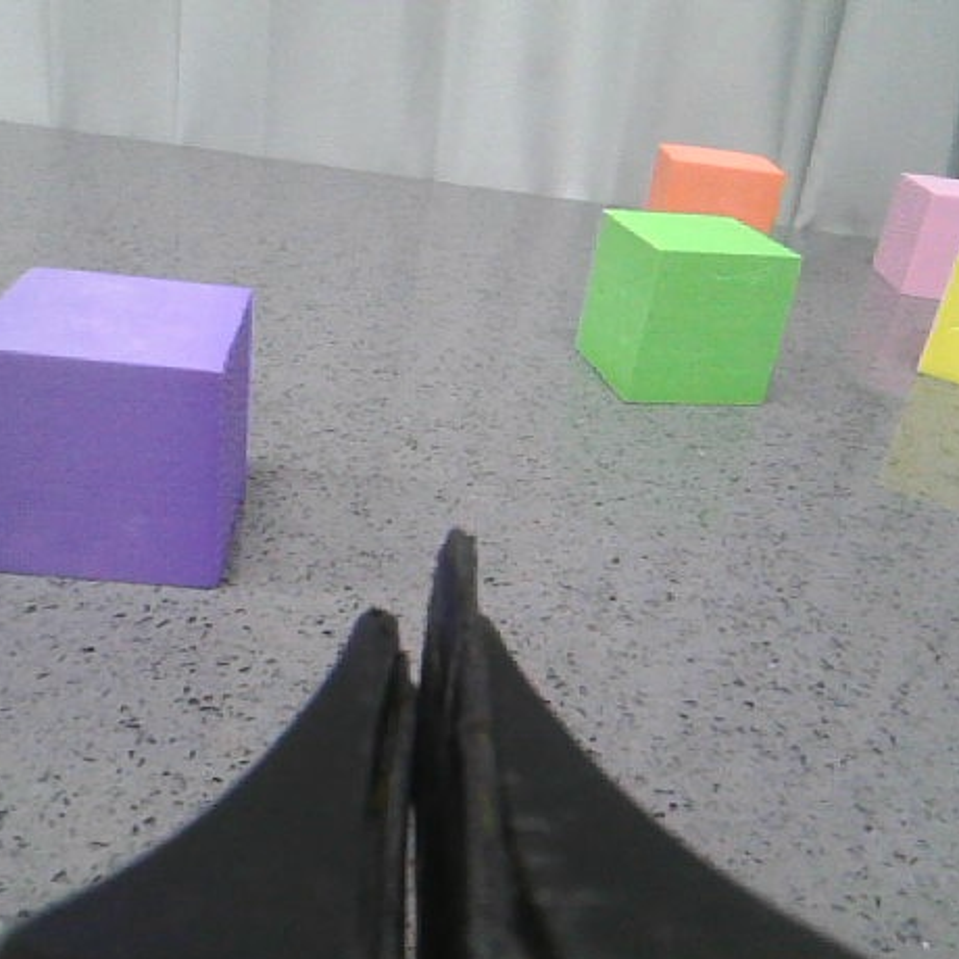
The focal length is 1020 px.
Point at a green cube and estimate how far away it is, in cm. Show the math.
Location: (691, 292)
Edge pixels: (589, 290), (781, 331)
Size in the image = √((781 - 589)² + (331 - 290)²) = 196 px
Physical size ≈ 7.9 cm
Distance = focal length · physical size / size in the image = 1020 · 7.9 / 196 = 41.1 cm
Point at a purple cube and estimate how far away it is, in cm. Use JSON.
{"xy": [103, 384], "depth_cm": 23.2}
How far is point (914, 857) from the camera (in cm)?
20.5
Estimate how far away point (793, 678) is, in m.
0.253
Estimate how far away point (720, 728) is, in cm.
23.3
